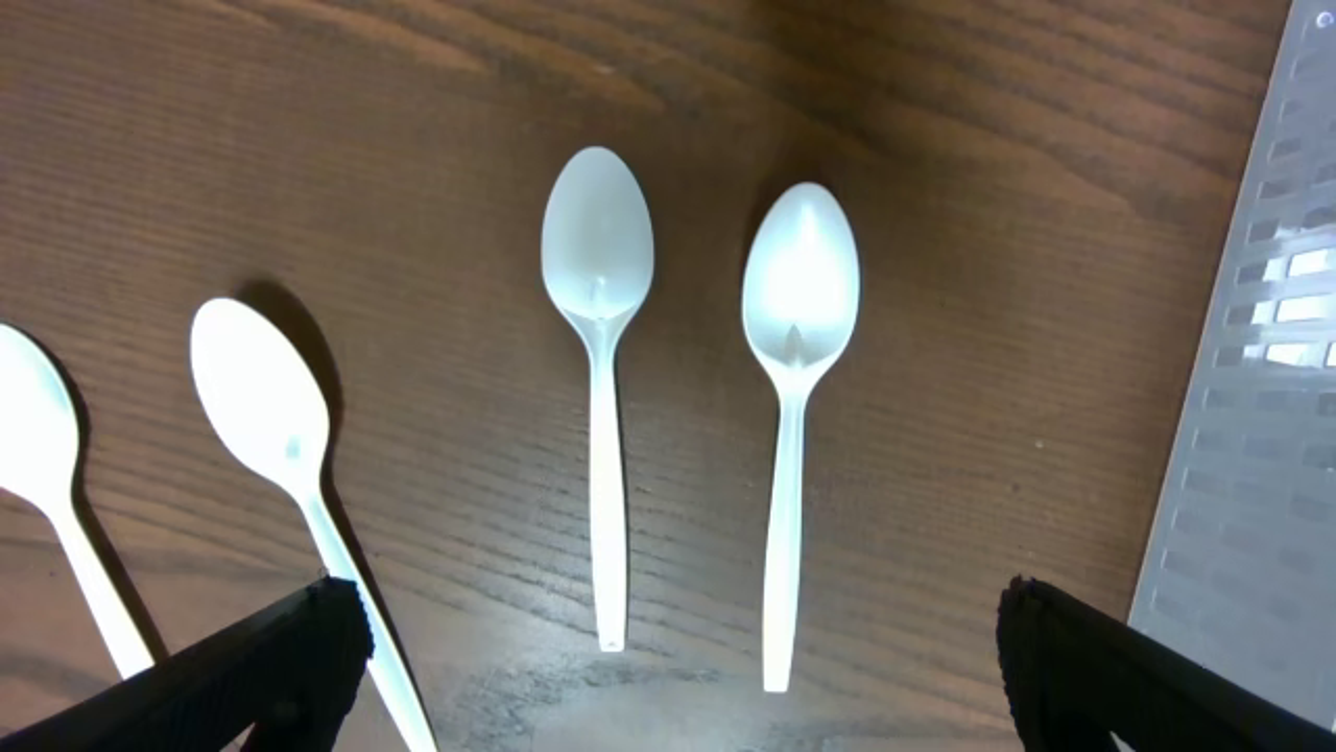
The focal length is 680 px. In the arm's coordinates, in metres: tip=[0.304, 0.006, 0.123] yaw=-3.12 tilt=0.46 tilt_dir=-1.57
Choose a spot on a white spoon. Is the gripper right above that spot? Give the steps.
White spoon: pixel (595, 220)
Where the gripper would land: (665, 477)
Gap right in the image ≈ -0.024 m
Gap up in the image ≈ 0.086 m
Image right, in the arm's axes = (cos(yaw), sin(yaw)) = (cos(-3.12), sin(-3.12)) = (-1.000, -0.022)
Image up, in the arm's axes = (-sin(yaw), cos(yaw)) = (0.022, -1.000)
Move = gap right × image right + gap up × image up = -0.024 × (-1.000, -0.022) + 0.086 × (0.022, -1.000) = (0.026, -0.085) m
New position = tip + move = (0.304, 0.006) + (0.026, -0.085) = (0.330, -0.079) m
Length of the move = √(0.026² + (-0.085)²) = 0.089 m
Lined up (within 0.02 m)? 0.089 ≥ 0.02, so no
